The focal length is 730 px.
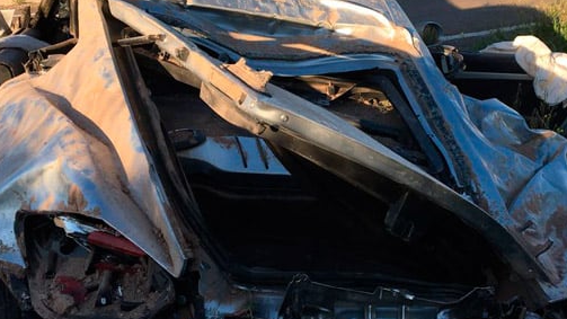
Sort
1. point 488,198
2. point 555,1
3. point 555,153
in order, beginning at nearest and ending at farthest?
point 488,198
point 555,153
point 555,1

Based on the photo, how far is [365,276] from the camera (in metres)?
2.31

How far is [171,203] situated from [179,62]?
19.0 inches

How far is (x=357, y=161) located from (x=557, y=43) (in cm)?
484

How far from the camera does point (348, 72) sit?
2993 mm

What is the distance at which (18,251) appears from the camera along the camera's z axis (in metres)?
2.15

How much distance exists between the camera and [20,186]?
2.21 metres

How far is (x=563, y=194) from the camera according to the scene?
9.51ft

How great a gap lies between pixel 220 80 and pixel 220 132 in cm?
61

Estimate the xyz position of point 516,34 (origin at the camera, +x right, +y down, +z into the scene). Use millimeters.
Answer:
(2190, -1175, 6800)

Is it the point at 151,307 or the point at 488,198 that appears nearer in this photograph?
the point at 151,307

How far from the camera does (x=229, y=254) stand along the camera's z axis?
2.34m

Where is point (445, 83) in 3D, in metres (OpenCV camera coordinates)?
(0.70, -0.32, 3.12)

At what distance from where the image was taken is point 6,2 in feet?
31.5

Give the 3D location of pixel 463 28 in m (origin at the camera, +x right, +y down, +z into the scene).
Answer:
(1.99, -1.44, 8.02)

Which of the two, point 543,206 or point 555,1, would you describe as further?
point 555,1

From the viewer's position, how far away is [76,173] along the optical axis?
217 cm

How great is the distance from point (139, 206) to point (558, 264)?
1469mm

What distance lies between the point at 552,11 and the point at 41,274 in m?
5.96

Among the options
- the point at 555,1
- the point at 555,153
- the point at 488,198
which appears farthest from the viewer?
the point at 555,1

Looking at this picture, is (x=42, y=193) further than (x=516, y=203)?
No

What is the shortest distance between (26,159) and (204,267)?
2.11 feet

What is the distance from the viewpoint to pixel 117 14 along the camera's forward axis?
2.64 metres
